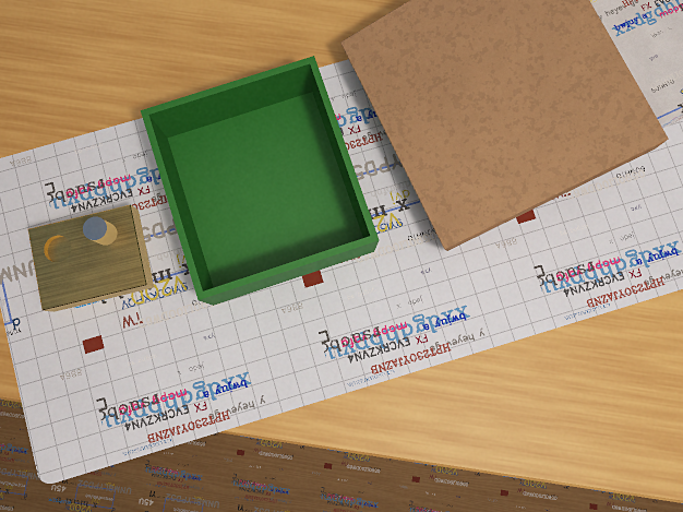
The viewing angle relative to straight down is 9 degrees.
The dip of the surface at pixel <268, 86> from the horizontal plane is 90 degrees.
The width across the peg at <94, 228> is 16 mm.
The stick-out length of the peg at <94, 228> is 18 mm.
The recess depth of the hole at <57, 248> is 5 mm.
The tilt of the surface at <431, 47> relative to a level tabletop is 16 degrees.
